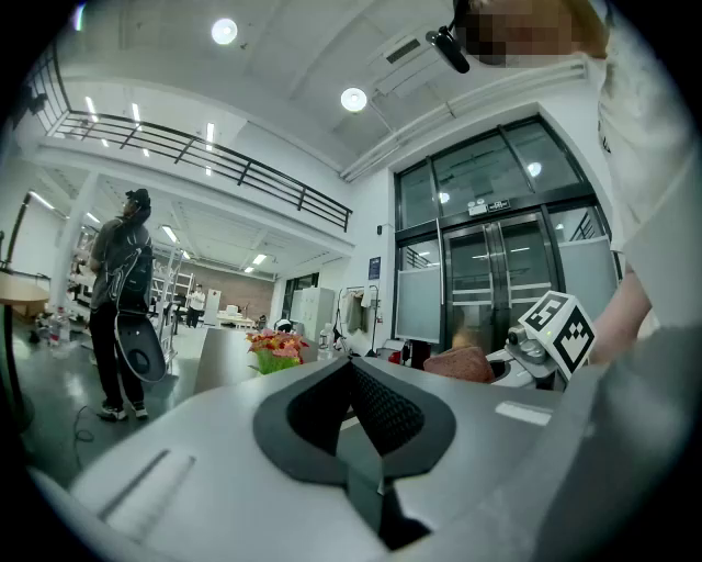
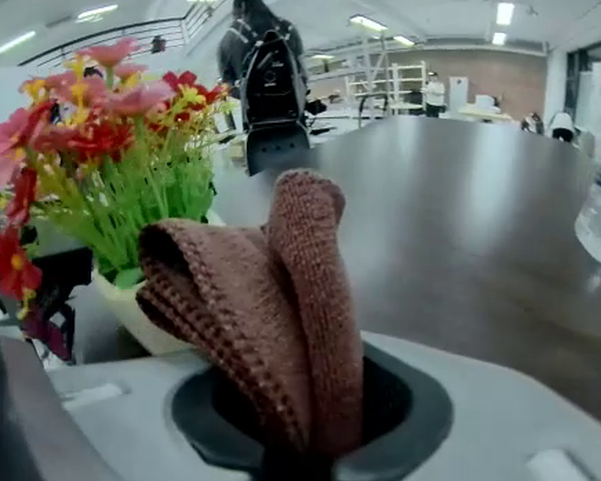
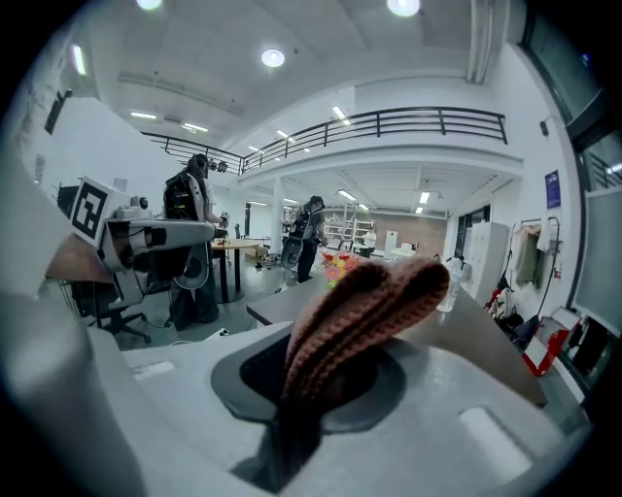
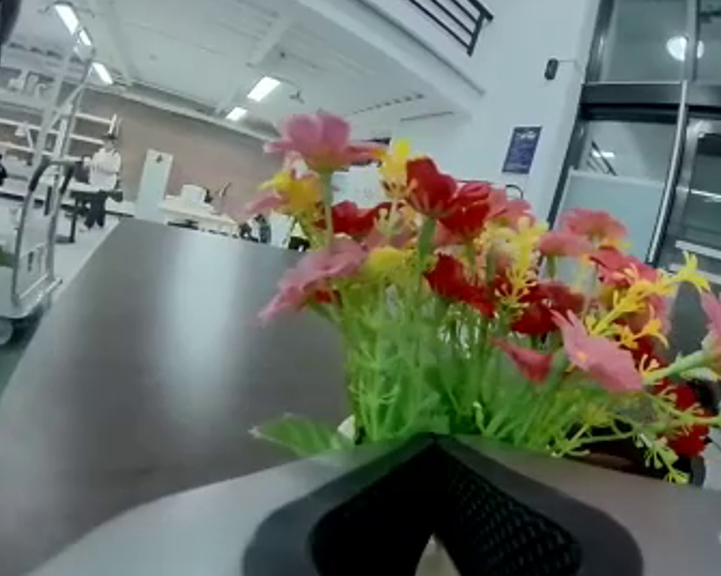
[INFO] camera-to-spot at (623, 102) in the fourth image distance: 1.8 m
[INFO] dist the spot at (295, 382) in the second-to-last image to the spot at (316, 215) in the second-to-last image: 2.1 m
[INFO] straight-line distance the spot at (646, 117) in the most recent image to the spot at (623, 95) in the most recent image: 0.3 m
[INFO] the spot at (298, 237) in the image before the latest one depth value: 2.0 m
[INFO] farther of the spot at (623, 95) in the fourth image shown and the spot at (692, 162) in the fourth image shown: The spot at (623, 95) in the fourth image shown
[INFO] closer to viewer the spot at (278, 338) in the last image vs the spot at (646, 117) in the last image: The spot at (278, 338) in the last image
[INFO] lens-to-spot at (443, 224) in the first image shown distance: 2.5 m
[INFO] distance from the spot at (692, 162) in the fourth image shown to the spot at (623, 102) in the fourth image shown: 0.8 m
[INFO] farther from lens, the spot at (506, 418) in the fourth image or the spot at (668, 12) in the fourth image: The spot at (668, 12) in the fourth image
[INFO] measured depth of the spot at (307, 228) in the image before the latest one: 2.0 m
